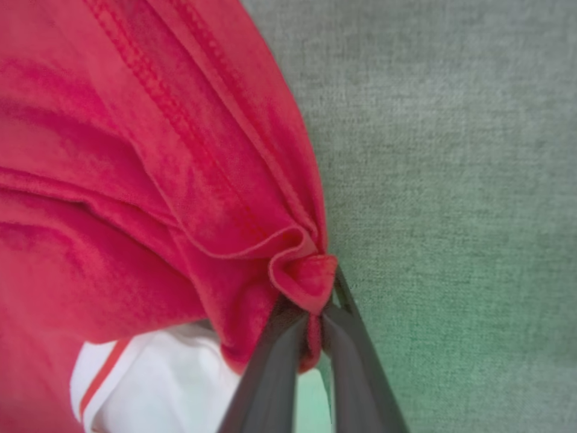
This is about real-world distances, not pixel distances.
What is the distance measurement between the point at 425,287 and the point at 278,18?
85mm

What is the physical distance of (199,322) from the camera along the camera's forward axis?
0.096 m

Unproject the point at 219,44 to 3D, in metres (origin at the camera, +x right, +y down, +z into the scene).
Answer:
(-0.017, -0.043, 0.075)

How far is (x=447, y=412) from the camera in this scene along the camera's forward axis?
97mm

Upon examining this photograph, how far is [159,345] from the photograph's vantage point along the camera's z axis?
98mm

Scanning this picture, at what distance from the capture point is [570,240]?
0.076 m

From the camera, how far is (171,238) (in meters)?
0.090

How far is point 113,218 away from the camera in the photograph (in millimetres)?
91

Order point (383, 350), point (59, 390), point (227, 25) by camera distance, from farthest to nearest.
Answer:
1. point (59, 390)
2. point (383, 350)
3. point (227, 25)

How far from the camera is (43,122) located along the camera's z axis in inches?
3.51

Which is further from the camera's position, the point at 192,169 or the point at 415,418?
the point at 415,418

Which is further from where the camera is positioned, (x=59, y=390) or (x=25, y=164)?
(x=59, y=390)

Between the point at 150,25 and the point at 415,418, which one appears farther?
the point at 415,418

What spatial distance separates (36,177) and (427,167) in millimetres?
115

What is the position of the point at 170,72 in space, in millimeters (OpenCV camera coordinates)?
(-30, -36, 76)

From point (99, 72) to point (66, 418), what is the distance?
141 millimetres

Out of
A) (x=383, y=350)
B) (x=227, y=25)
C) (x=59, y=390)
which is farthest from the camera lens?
(x=59, y=390)

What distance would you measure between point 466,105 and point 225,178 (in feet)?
0.216

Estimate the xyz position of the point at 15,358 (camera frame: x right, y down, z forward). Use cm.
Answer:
(-10.8, 5.6, 11.9)

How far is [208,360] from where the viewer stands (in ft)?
0.311

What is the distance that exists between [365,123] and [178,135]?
4.9 centimetres

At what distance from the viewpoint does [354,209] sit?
0.084m

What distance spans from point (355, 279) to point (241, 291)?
1.34 inches
